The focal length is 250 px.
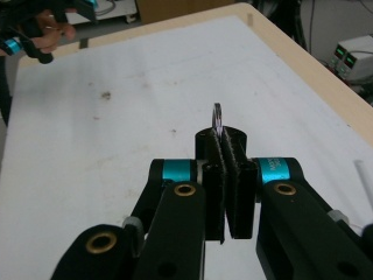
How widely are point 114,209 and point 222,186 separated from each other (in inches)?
10.57

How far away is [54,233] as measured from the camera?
0.310m

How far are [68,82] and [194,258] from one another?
0.521 metres

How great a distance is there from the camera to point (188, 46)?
0.538m

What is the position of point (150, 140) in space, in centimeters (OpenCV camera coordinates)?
(-5.3, 0.1, 38.6)

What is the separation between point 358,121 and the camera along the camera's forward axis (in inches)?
15.68

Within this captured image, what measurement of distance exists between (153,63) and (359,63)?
4.169 feet

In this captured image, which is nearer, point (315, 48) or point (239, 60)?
point (239, 60)

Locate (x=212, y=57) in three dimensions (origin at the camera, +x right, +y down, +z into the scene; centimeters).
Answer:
(5.3, -16.5, 50.7)

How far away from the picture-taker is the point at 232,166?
3.33 inches

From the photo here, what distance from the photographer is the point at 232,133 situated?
0.106 meters

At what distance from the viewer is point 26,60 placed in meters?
0.565

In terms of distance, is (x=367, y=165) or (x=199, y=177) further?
(x=367, y=165)

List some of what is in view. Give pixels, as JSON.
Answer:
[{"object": "thin metal ring", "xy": [217, 119]}]

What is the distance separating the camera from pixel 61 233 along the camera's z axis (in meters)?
0.308

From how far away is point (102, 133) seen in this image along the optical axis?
0.403m

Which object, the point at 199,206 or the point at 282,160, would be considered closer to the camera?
the point at 199,206

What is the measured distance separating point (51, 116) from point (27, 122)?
0.042m
